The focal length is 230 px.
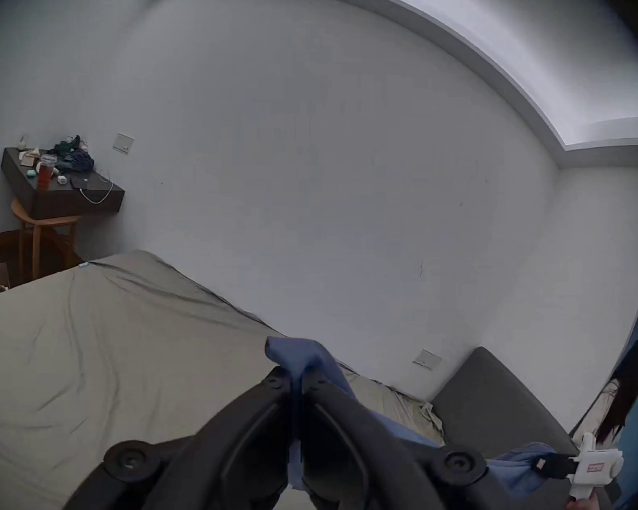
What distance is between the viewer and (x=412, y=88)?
0.91 meters

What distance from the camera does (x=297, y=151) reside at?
3.167 feet

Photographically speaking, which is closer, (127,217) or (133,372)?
(133,372)

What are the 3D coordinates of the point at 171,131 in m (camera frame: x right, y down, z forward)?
(-0.746, -0.666, 0.927)

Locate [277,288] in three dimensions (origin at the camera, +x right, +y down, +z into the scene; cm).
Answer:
(-19.6, 15.8, 107.3)

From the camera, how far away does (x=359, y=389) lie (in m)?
1.01

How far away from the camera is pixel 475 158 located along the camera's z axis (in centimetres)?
96.7

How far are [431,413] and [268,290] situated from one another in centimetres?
118.7

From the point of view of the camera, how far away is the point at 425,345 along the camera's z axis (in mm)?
1135

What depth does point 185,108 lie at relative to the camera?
0.91m

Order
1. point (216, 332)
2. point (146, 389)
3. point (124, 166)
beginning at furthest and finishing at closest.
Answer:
point (124, 166) > point (216, 332) > point (146, 389)

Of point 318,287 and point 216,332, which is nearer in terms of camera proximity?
point 216,332

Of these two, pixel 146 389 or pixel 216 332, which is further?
pixel 216 332

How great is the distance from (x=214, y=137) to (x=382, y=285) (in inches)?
42.42

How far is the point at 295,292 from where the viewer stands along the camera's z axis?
3.534 ft

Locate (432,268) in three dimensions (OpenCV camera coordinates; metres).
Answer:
(0.564, 0.062, 1.062)

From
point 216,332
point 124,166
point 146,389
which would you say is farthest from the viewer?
point 124,166

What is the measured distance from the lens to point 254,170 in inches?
38.48

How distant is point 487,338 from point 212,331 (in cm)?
154.0

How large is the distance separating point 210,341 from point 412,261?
0.95 m

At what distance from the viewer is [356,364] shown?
1.15 meters

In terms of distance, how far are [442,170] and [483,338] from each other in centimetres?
101.5

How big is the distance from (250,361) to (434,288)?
92.6cm
